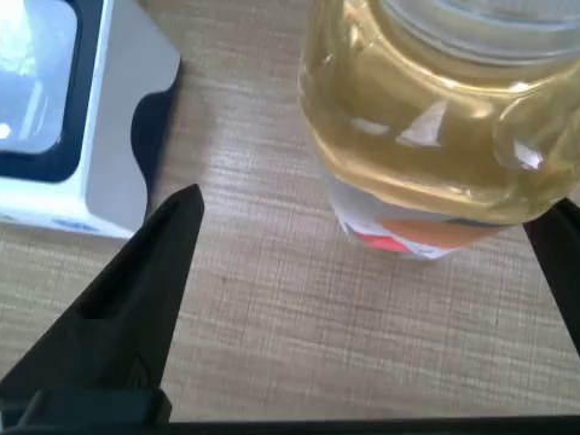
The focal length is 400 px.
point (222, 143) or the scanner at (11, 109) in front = scanner at (11, 109)
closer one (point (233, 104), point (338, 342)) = point (338, 342)
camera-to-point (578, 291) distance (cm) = 8.4
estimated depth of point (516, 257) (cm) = 20.0
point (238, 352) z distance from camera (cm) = 21.1
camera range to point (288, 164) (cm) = 22.7
